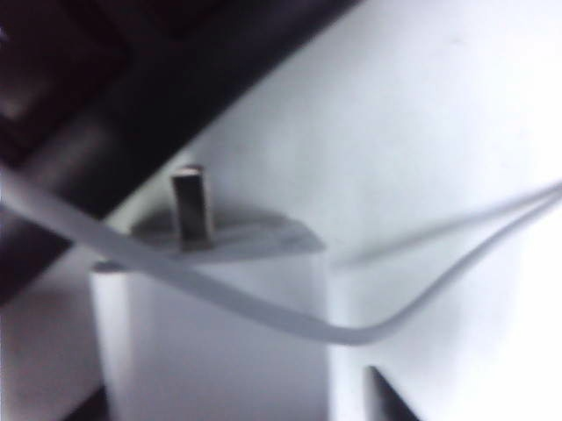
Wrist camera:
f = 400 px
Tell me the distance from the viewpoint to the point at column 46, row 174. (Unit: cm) around 6.8 cm
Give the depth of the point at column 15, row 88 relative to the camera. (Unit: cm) around 6.2 cm
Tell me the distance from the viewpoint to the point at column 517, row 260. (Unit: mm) around 119 mm
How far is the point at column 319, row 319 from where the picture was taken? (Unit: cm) around 8.0 cm
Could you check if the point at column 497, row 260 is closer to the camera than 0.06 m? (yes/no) no
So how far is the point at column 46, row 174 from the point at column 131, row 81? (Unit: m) around 0.021 m
